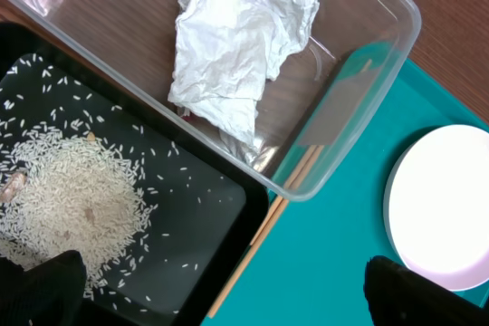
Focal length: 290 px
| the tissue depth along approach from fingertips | 202 millimetres. |
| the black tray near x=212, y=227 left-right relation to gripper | Left. |
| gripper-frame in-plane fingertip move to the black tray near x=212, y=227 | 15 millimetres left, 113 millimetres down. |
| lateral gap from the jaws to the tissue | 11 millimetres right. |
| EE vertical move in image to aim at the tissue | Up. |
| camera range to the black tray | 291 millimetres. |
